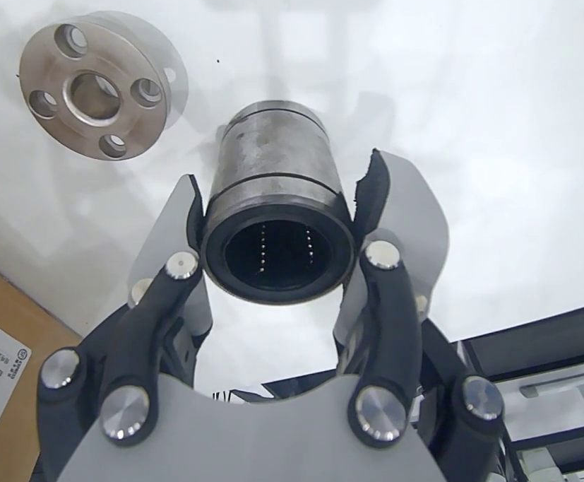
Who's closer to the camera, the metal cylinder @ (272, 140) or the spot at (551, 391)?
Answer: the metal cylinder @ (272, 140)
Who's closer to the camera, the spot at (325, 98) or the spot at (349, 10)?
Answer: the spot at (349, 10)
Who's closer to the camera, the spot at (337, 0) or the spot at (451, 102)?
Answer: the spot at (337, 0)
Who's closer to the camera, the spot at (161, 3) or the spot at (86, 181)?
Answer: the spot at (161, 3)
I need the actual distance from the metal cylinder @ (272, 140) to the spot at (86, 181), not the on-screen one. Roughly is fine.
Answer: 12 centimetres
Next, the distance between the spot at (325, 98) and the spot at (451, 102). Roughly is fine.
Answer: 6 centimetres
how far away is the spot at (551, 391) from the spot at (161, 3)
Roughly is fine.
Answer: 192 centimetres
